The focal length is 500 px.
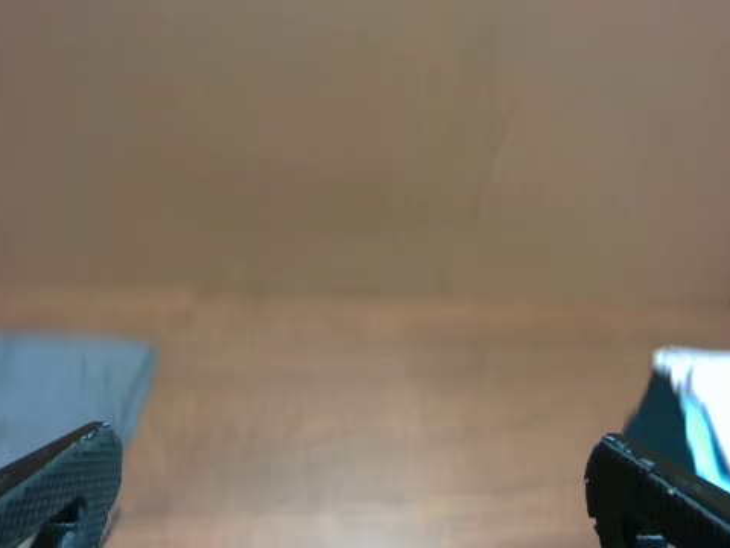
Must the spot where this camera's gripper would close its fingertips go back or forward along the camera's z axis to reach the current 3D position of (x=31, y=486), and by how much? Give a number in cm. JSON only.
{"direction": "back", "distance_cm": 2.6}

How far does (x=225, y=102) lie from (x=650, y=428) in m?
0.74

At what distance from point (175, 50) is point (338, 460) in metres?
0.51

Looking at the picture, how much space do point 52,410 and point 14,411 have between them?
0.04 meters

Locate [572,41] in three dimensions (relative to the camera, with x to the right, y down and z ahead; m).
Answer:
(0.262, -0.293, 0.625)

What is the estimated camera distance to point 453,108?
0.66m

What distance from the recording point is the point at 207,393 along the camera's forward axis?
0.64 meters

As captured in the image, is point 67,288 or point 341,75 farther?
point 67,288

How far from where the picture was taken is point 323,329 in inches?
30.17

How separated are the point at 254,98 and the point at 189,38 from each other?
0.315 ft

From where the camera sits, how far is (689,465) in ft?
2.25

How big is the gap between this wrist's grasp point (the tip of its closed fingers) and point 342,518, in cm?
50.9

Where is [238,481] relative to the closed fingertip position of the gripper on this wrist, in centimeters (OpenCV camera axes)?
(-14.1, 20.1, 45.9)

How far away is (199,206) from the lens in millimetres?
690

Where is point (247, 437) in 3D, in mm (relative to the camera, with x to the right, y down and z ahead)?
(-144, 199, 598)

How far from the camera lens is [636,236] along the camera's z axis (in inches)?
34.76

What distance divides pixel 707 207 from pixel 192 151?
85.8 centimetres

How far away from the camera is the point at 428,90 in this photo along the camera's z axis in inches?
24.97

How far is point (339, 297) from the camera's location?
0.83 meters

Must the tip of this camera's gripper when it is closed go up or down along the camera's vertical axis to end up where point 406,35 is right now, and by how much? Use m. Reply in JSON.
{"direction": "up", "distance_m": 0.315}

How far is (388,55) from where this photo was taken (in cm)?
59.5

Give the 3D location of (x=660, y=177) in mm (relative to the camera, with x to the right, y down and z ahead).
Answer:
(479, -156, 801)

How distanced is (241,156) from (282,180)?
0.215 ft

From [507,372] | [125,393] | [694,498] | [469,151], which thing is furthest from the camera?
[507,372]

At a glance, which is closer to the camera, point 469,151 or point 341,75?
point 341,75

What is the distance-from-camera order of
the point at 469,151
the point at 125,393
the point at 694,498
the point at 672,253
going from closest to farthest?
the point at 694,498 < the point at 125,393 < the point at 469,151 < the point at 672,253

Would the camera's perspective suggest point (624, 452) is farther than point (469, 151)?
No
